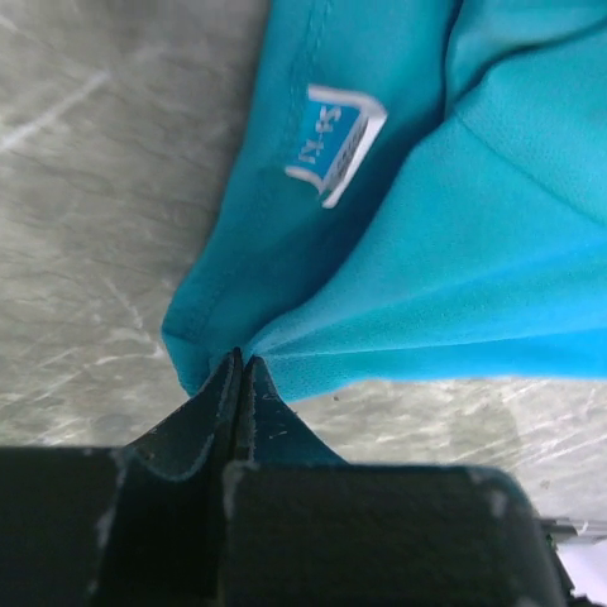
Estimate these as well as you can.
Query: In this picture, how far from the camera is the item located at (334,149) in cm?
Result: Around 12.6 cm
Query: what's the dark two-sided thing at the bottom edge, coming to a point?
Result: gripper fingers
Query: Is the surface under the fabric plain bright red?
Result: No, it's greyish-brown with lighter streaks.
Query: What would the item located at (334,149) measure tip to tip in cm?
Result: Around 2.6 cm
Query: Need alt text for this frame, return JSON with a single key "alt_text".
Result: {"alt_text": "Dark gripper pinching the edge of a turquoise cloth with a small sewn-on tag, on a streaky grey-brown surface"}
